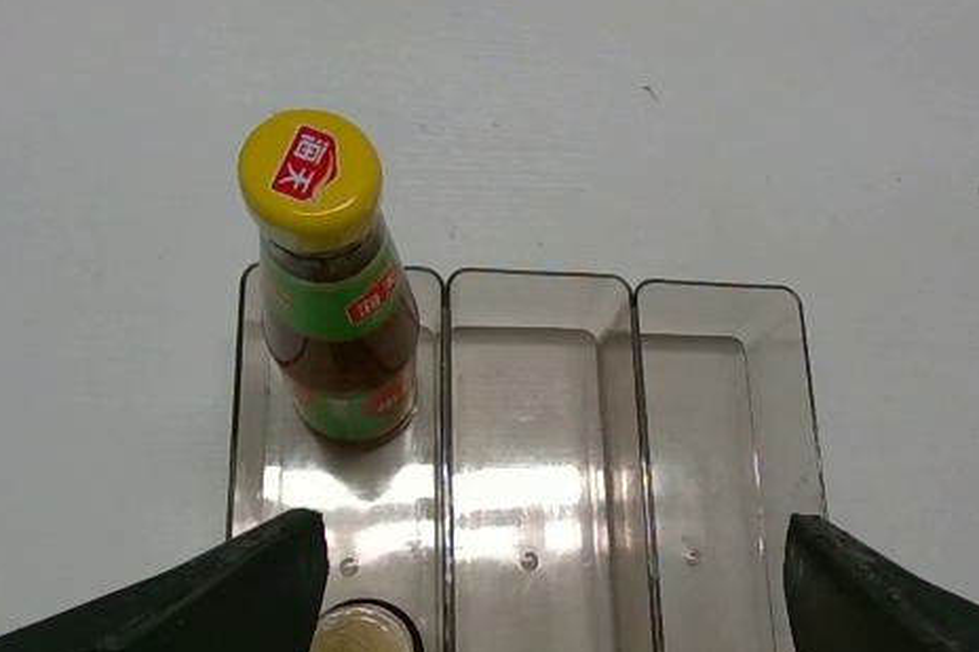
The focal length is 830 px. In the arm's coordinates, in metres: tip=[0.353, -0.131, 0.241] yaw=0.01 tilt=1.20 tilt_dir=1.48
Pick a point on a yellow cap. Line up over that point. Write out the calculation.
Yellow cap: pixel (309, 169)
Going straight down, the gripper lands at: (445, 622)
Gap right in the picture ≈ -0.053 m
Gap up in the picture ≈ 0.089 m
Picture right, in the arm's axes = (cos(yaw), sin(yaw)) = (cos(0.01), sin(0.01)) = (1.000, 0.010)
Picture up, in the arm's axes = (-sin(yaw), cos(yaw)) = (-0.010, 1.000)
Move = gap right × picture right + gap up × picture up = -0.053 × (1.000, 0.010) + 0.089 × (-0.010, 1.000) = (-0.054, 0.088) m
Goal = tip + move = (0.353, -0.131) + (-0.054, 0.088) = (0.299, -0.043) m
Length of the move = √((-0.054)² + 0.088²) = 0.103 m
Lined up before moving (within 0.02 m)? 0.103 ≥ 0.02, so no
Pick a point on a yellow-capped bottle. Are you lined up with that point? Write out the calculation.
Yellow-capped bottle: pixel (340, 313)
Going straight down, the gripper lands at: (445, 622)
Gap right in the picture ≈ -0.046 m
Gap up in the picture ≈ 0.074 m
Picture right, in the arm's axes = (cos(yaw), sin(yaw)) = (cos(0.01), sin(0.01)) = (1.000, 0.010)
Picture up, in the arm's axes = (-sin(yaw), cos(yaw)) = (-0.010, 1.000)
Move = gap right × picture right + gap up × picture up = -0.046 × (1.000, 0.010) + 0.074 × (-0.010, 1.000) = (-0.047, 0.074) m
Goal = tip + move = (0.353, -0.131) + (-0.047, 0.074) = (0.306, -0.057) m
Length of the move = √((-0.047)² + 0.074²) = 0.088 m
Lined up (within 0.02 m)? 0.088 ≥ 0.02, so no
